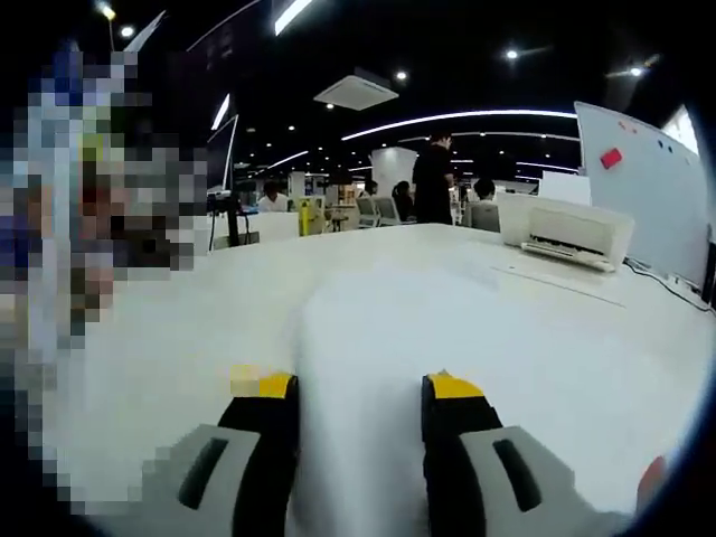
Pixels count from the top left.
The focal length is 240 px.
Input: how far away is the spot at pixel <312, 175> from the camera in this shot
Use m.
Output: I'd estimate 4.955 m.
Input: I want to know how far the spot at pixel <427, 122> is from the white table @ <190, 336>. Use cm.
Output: The distance is about 529.2 cm.
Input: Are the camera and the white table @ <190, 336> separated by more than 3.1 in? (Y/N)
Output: Y.
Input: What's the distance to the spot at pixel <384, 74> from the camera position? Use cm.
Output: Roughly 243.5 cm.
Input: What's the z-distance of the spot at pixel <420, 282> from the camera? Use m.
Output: Around 0.282 m.
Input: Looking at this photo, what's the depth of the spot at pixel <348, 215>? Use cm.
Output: About 468.6 cm.
